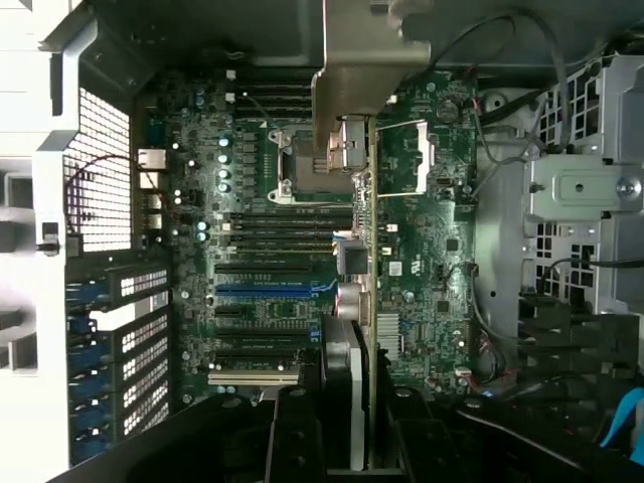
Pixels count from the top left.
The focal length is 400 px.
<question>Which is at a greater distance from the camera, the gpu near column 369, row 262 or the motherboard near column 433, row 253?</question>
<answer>The motherboard.</answer>
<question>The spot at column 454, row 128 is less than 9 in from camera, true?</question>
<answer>No.</answer>
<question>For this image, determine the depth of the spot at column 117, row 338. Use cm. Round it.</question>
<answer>27 cm.</answer>
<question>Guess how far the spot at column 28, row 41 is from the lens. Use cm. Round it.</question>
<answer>38 cm.</answer>
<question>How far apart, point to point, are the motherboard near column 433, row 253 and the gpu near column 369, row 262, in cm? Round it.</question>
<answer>26 cm.</answer>
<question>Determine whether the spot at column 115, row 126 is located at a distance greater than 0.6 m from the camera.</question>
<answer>No.</answer>
